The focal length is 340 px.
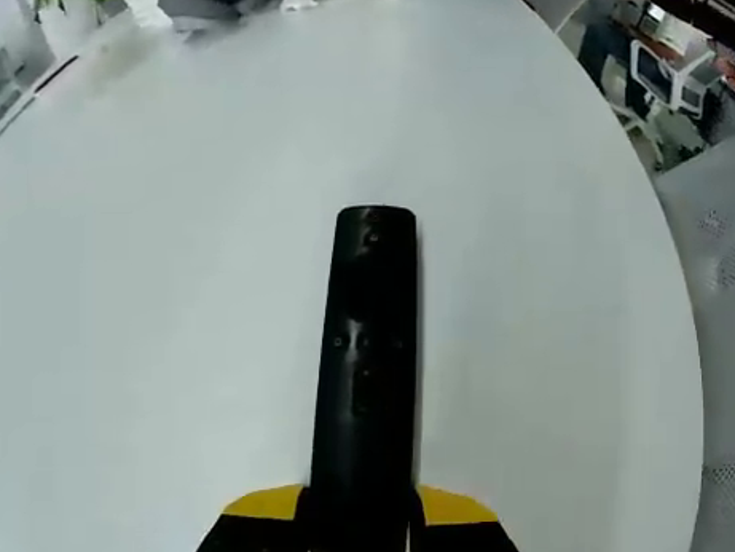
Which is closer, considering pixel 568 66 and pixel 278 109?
pixel 278 109

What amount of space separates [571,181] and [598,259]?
2.39 inches

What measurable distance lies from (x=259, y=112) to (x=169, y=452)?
216 mm

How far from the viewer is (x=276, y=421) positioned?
0.122 meters

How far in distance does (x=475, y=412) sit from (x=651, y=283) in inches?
5.97

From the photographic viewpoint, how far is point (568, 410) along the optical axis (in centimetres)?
12.5

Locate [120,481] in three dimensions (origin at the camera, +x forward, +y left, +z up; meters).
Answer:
(0.103, 0.117, -0.091)

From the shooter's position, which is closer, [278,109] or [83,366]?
[83,366]

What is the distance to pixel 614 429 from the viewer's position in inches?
4.72

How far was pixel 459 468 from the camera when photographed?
0.378 feet

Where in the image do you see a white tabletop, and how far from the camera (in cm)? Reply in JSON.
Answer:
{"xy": [123, 324], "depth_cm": 13.9}

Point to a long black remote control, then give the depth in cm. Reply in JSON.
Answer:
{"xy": [364, 388], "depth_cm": 11.0}

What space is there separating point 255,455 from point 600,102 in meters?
0.414

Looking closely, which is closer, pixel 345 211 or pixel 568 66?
pixel 345 211

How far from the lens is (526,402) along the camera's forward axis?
0.127 m

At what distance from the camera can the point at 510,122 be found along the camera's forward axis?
21.6 centimetres

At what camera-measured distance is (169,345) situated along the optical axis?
135 millimetres

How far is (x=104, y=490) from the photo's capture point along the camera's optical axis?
100 mm

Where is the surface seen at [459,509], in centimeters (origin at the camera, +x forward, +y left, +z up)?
(7.8, -2.8, -6.7)
